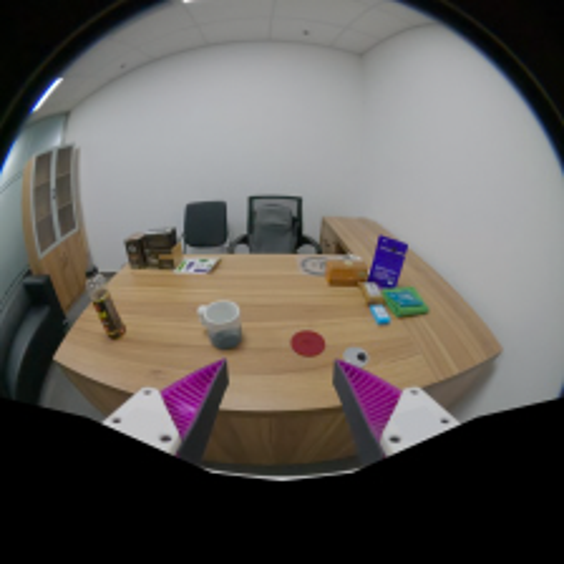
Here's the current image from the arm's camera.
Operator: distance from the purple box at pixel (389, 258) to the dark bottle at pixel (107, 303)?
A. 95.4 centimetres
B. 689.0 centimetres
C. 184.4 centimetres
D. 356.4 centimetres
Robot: A.
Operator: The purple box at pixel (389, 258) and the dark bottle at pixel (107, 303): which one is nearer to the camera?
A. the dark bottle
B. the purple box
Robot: A.
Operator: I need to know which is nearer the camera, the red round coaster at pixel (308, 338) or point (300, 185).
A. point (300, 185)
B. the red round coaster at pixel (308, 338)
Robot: B.
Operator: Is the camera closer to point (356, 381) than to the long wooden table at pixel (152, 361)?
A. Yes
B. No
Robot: A.
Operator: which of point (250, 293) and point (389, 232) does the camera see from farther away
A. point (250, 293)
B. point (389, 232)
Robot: B.
